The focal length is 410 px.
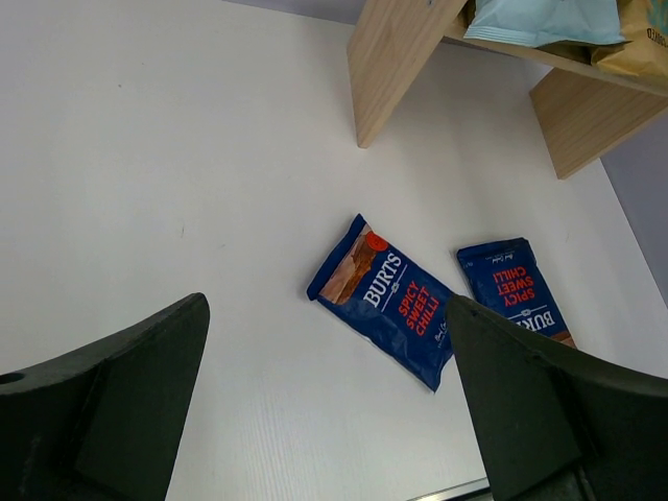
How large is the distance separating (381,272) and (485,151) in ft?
1.11

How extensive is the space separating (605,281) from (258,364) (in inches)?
22.71

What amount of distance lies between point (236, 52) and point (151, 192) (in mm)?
259

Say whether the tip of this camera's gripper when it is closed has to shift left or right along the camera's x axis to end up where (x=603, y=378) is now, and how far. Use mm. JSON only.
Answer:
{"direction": "right", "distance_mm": 51}

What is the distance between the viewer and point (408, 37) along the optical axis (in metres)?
0.47

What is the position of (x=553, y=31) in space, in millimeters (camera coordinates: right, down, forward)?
(222, -227, 410)

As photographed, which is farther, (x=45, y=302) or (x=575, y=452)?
(x=45, y=302)

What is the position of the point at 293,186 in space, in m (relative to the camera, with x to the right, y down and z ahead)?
(-0.054, -0.088, 0.525)

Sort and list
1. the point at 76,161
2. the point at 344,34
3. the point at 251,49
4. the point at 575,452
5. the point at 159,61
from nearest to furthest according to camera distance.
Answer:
the point at 575,452 → the point at 76,161 → the point at 159,61 → the point at 251,49 → the point at 344,34

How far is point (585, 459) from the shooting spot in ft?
0.23

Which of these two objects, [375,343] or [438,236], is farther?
[438,236]

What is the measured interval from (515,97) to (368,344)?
1.914 feet

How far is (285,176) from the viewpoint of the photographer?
0.53m

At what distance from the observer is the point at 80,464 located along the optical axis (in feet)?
0.24

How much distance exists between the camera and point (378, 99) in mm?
537

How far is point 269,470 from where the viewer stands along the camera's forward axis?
0.39 metres

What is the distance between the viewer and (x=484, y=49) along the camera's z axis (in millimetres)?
793

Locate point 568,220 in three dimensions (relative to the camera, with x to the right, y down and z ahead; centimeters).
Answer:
(39.5, -5.7, 68.5)

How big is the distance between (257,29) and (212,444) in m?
0.57

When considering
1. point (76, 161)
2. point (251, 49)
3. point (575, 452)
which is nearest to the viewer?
point (575, 452)

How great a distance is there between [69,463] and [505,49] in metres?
0.50

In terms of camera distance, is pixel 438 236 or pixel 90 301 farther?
pixel 438 236

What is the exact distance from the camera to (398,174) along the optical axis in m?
0.59

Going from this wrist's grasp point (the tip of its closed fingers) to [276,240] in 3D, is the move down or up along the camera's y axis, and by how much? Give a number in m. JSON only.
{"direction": "up", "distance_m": 0.036}

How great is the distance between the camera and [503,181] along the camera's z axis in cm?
66.6

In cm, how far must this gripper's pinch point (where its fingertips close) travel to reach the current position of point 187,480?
31.7

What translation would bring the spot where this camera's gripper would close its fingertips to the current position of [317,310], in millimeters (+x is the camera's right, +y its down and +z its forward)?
(-19, 46, 322)
